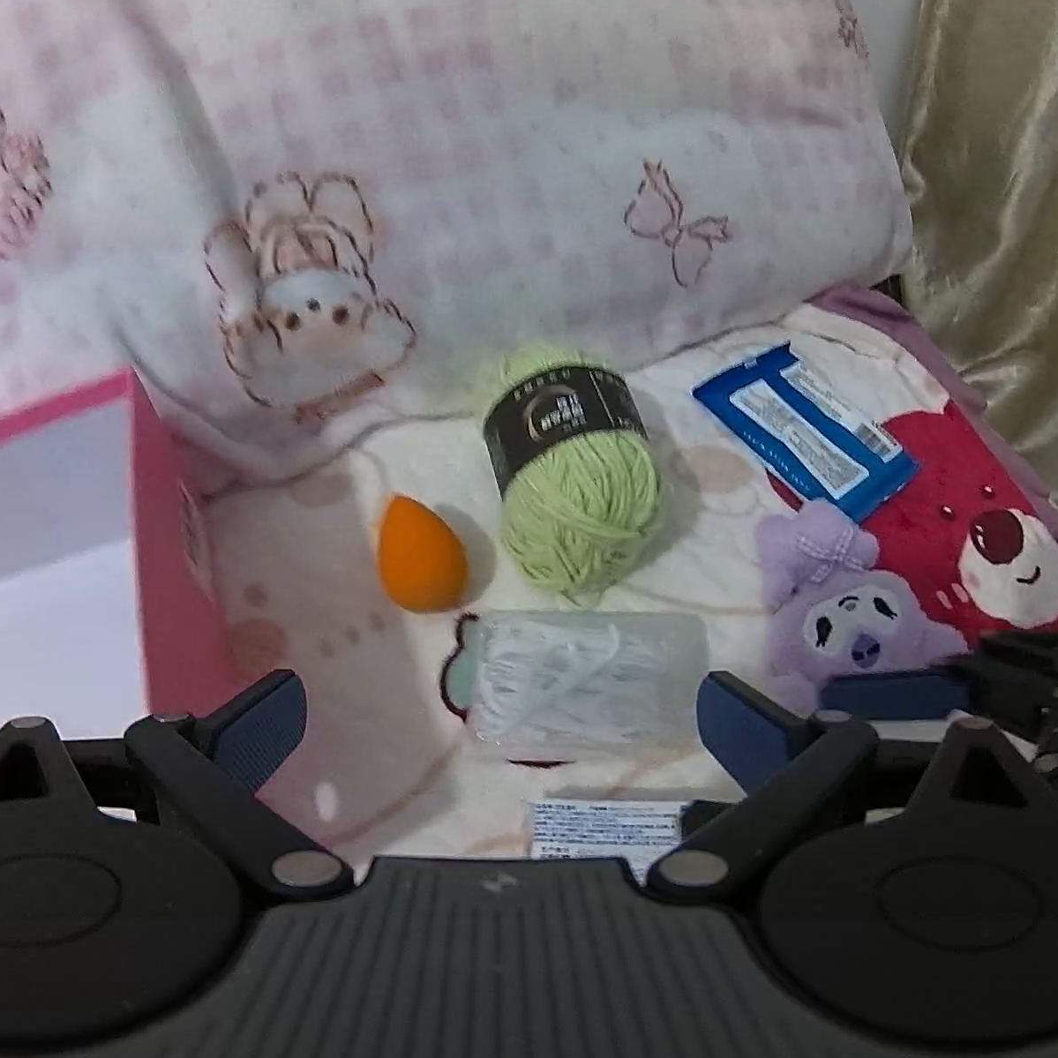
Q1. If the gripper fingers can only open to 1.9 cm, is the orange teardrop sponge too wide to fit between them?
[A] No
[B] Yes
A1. [B]

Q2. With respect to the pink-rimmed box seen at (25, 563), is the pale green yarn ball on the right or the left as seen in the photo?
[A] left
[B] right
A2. [B]

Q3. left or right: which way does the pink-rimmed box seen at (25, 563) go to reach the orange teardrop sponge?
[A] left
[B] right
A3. [B]

